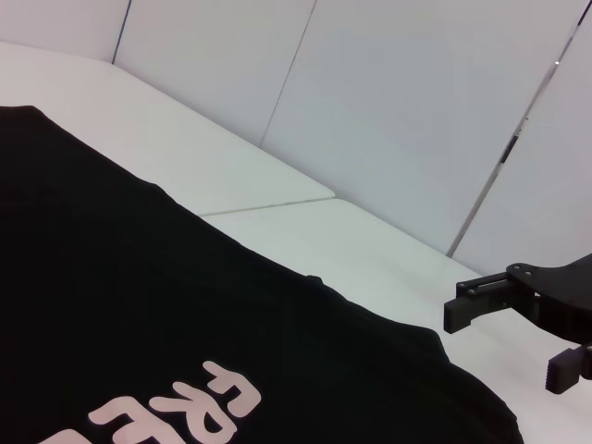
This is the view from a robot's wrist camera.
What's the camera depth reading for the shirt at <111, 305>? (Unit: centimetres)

39.6 cm

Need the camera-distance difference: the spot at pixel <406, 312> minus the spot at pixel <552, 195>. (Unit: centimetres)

-20.6 cm

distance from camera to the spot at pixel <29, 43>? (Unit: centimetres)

97.4 cm

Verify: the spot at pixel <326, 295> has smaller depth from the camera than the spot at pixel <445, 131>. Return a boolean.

true

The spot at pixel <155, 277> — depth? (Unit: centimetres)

45.2 cm

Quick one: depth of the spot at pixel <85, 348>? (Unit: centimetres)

34.8 cm

